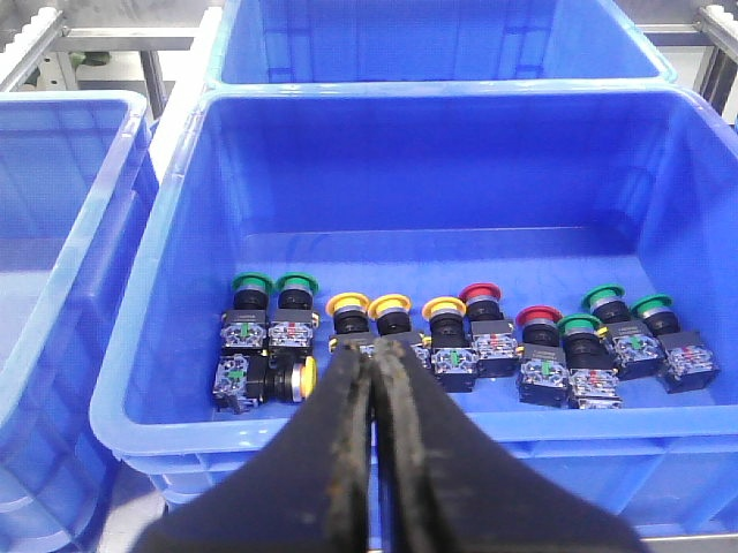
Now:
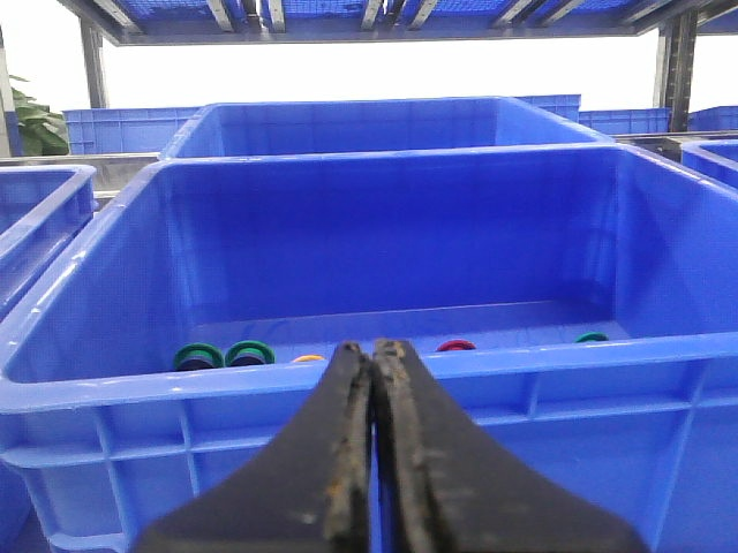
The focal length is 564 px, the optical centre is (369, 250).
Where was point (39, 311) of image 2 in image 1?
[137, 333]
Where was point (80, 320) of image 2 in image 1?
[163, 314]
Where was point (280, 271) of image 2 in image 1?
[323, 193]
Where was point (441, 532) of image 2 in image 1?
on the gripper
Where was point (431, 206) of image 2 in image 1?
[474, 142]
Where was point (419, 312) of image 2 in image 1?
[451, 233]
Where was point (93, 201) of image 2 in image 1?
[147, 131]
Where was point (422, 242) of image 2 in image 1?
[461, 173]
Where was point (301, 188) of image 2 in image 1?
[346, 122]
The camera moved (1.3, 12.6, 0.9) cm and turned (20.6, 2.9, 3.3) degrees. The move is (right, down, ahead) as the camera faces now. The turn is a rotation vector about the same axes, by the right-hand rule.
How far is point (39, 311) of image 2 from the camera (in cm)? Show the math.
In image 1: (137, 333)
Lens distortion: small
Without the rotation = (137, 333) rotated by (-20.6, -2.9, -3.3) degrees = (80, 585)
Disparity in y = 585 - 311 = 274 px
Pixels from centre = 585 - 250 = 335 px
Depth = (focal length * move down - pixels from centre * move ahead) / disparity = (564 * 12.6 - 335 * 0.9) / 274 = (7106.4 - 301.5) / 274 = 6804.9 / 274 = 24.8 cm
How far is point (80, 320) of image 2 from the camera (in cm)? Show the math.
In image 1: (163, 314)
Lens distortion: small
Without the rotation = (163, 314) rotated by (-20.6, -2.9, -3.3) degrees = (113, 558)
Disparity in y = 558 - 320 = 238 px
Pixels from centre = 558 - 250 = 308 px
Depth = (focal length * move down - pixels from centre * move ahead) / disparity = (564 * 12.6 - 308 * 0.9) / 238 = (7106.4 - 277.2) / 238 = 6829.2 / 238 = 28.7 cm
